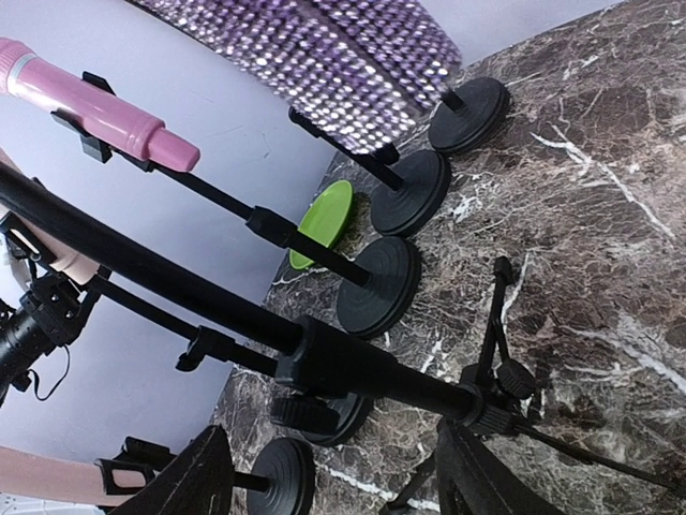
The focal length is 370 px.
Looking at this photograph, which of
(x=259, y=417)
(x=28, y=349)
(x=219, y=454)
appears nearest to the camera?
(x=219, y=454)

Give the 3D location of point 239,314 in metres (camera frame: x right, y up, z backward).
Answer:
(-0.026, -0.016, -0.100)

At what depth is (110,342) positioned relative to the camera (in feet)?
1.822

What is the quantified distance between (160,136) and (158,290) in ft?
0.566

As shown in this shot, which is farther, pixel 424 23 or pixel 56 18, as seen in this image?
pixel 56 18

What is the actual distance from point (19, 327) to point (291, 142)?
58.8 centimetres

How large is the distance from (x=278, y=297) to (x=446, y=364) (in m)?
0.377

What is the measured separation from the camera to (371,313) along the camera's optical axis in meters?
0.333

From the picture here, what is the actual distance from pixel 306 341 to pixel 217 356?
0.206m

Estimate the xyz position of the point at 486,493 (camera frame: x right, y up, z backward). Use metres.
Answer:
(0.032, -0.049, -0.062)

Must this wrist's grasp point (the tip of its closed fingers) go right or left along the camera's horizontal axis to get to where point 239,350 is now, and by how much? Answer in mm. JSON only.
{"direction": "left", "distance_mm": 78}

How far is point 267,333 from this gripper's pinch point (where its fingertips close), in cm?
3.7

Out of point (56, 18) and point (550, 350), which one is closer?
point (550, 350)

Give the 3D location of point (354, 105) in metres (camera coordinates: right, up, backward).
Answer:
(0.004, 0.030, -0.067)

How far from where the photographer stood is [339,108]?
69 mm

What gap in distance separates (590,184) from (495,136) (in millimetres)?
132

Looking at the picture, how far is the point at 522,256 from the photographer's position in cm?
24.0

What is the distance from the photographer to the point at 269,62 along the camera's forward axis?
0.063 metres

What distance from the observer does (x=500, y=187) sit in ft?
0.951

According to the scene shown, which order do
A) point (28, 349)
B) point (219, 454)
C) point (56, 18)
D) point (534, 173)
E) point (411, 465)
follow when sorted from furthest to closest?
point (56, 18), point (28, 349), point (534, 173), point (411, 465), point (219, 454)

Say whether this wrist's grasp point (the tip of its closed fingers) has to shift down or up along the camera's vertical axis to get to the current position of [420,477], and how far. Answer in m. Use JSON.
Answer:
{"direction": "down", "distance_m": 0.093}

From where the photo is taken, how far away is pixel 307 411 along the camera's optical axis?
10.0 centimetres

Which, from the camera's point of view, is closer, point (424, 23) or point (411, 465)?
point (424, 23)

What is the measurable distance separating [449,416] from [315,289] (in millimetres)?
359

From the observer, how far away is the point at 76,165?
52.8cm

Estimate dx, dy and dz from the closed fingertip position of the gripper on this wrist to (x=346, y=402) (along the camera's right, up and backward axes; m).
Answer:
(0.011, -0.070, -0.201)

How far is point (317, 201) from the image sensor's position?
1.947 feet
